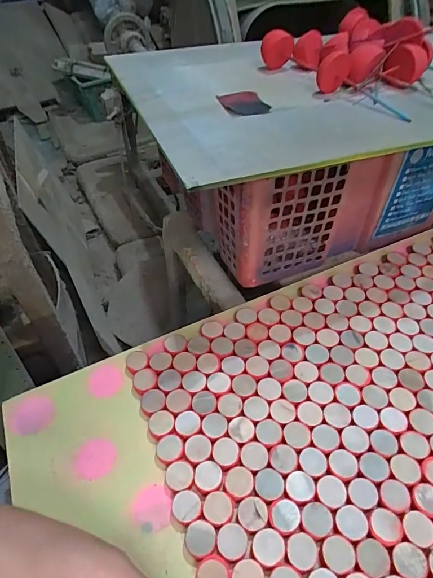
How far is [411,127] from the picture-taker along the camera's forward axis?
12.95 inches

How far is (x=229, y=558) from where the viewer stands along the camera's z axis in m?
0.261

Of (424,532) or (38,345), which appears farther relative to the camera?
(38,345)

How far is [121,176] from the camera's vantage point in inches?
62.89

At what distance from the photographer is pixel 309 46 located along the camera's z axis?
1.484 ft

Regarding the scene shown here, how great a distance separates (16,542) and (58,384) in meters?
0.166

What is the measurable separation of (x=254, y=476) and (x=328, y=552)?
6.8 cm

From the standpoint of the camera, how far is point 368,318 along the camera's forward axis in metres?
0.392

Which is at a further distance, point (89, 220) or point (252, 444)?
point (89, 220)

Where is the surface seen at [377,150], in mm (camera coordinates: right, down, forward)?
(125, -107, 298)

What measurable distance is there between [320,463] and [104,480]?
0.565 feet

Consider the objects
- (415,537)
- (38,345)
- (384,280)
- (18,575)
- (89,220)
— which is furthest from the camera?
(89,220)

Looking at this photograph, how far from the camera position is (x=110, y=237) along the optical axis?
1447 millimetres

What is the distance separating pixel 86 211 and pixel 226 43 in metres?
1.130

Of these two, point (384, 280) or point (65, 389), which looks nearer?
point (65, 389)

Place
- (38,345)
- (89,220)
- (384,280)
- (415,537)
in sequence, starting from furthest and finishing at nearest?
1. (89,220)
2. (38,345)
3. (384,280)
4. (415,537)

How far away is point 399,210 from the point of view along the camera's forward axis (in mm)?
446

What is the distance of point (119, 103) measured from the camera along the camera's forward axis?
131.4 cm

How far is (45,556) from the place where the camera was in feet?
0.682

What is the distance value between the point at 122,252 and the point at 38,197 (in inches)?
15.43

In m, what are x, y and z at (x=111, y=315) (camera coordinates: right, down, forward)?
(-0.320, 0.081, 1.170)

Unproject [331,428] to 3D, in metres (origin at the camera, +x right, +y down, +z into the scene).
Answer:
(0.094, 0.114, 0.317)

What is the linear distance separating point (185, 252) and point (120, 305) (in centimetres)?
70.1
